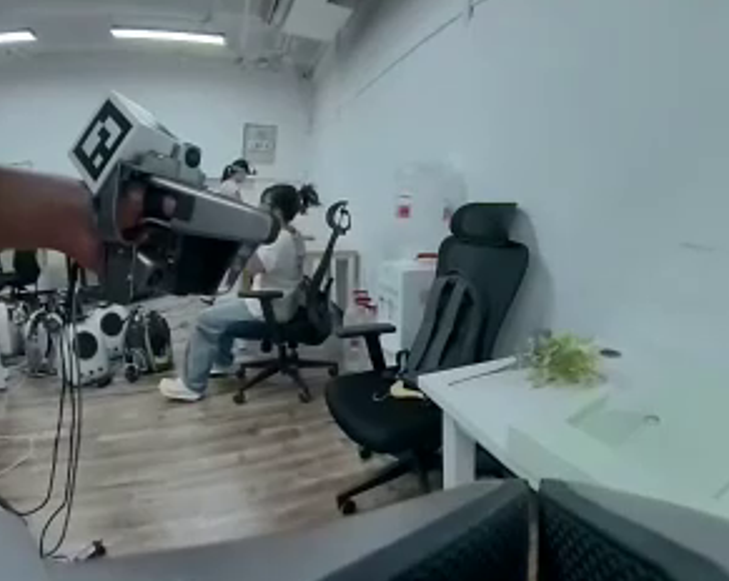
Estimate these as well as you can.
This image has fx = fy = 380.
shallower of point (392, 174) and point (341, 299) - Point (392, 174).
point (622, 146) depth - 0.86 m.
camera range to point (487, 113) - 1.51 m.
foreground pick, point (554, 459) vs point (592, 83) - Point (554, 459).
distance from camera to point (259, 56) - 5.05 m.
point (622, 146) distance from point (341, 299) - 2.68 m.
